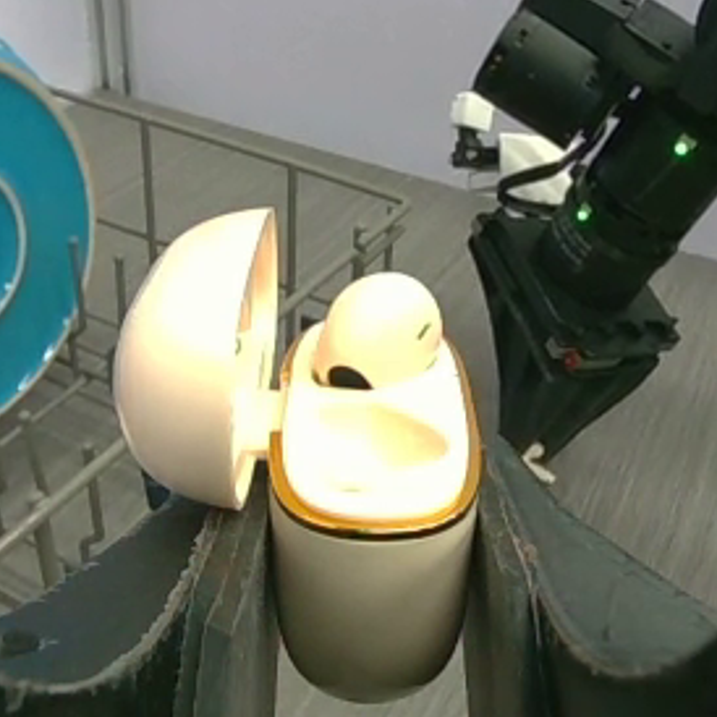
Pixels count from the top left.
* **true width of the white earbud near (383, 331) (centimetres):** 1.5
* **the lid near (197, 333) vs the white earbud near (383, 331) nearer:** lid
* **the charging case near (372, 488) distance from viewpoint (centimetres):** 10.4
* **direct distance the charging case near (372, 488)–the lid near (197, 333) (centimetres):** 2.4
